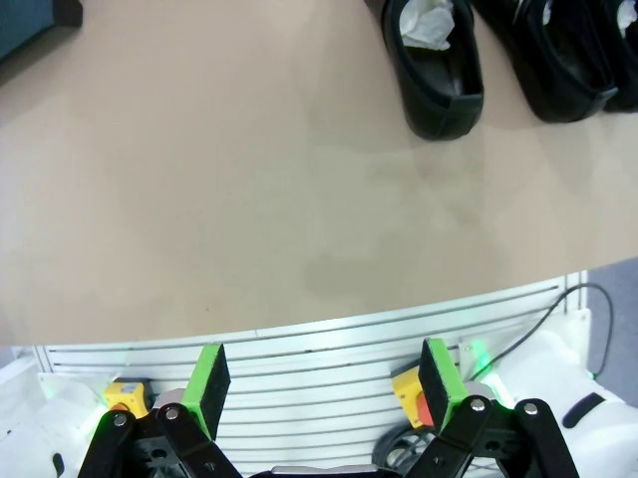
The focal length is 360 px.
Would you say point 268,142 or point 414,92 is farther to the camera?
point 268,142

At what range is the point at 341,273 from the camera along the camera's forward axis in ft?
1.178

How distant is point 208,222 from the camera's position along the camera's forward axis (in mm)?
360

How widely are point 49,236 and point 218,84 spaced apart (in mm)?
295

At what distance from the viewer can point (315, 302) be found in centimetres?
36.6

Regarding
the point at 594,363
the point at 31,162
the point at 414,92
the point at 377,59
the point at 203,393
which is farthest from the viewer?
the point at 594,363

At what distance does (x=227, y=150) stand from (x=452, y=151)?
0.731ft

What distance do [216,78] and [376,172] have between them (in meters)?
0.191

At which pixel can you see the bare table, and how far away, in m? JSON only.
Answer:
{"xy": [250, 179], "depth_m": 0.350}

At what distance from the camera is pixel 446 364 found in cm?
11.3

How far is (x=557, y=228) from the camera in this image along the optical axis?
0.335m

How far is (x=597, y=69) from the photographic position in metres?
0.233

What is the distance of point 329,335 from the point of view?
512 millimetres

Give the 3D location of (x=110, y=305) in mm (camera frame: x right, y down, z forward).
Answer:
(-254, 71, 386)

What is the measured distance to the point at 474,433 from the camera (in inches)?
3.11

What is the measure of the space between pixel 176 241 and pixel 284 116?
0.172 m

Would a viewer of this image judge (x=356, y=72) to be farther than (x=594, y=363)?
No

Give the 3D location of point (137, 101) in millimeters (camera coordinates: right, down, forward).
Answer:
(-202, -162, 344)
